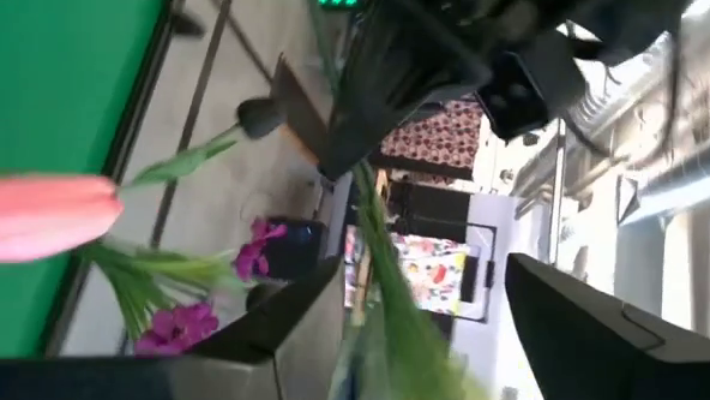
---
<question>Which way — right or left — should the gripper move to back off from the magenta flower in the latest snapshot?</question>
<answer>right</answer>
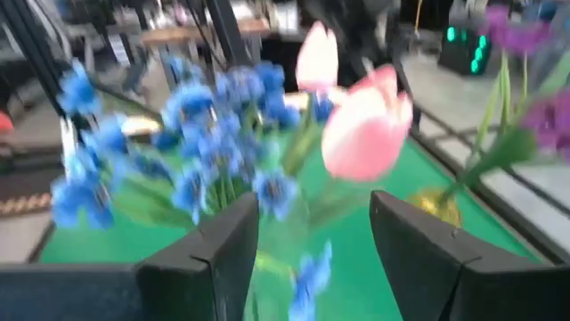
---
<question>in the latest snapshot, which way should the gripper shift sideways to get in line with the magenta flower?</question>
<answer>right</answer>
